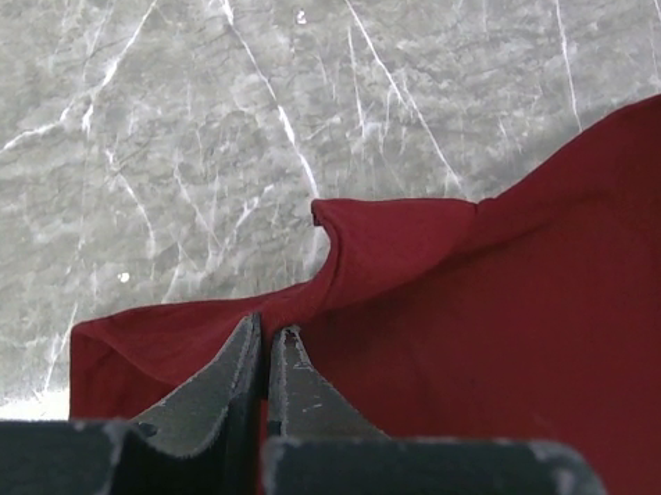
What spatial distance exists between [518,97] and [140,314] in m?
0.355

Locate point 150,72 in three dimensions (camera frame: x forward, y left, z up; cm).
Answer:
(39.8, 13.3, 13.0)

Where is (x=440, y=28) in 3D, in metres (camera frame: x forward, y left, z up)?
(0.479, -0.094, 0.188)

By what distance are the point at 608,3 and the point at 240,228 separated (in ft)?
1.386

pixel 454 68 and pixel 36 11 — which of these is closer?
pixel 36 11

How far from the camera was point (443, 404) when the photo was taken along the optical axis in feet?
1.213

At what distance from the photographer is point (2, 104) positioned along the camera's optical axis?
36.3 centimetres

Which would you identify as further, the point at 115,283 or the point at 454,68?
the point at 454,68

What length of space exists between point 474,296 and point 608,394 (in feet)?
0.398

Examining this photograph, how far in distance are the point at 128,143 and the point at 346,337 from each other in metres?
0.204

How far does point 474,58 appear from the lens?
47.8cm

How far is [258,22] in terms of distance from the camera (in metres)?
0.435

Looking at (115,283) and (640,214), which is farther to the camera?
(640,214)

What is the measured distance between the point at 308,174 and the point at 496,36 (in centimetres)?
22.4

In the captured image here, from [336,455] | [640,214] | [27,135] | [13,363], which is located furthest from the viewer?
[640,214]

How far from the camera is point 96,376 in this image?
320 millimetres

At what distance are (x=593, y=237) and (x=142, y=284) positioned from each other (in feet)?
1.122

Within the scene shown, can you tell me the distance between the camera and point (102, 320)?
330mm

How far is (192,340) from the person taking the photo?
32.0cm

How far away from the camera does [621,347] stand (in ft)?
1.361

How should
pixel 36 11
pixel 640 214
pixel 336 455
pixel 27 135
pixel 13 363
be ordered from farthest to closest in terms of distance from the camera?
pixel 640 214 > pixel 36 11 > pixel 27 135 > pixel 13 363 > pixel 336 455

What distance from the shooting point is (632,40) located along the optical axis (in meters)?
0.531

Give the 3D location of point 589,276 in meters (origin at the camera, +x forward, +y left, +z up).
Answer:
(0.427, -0.197, -0.023)
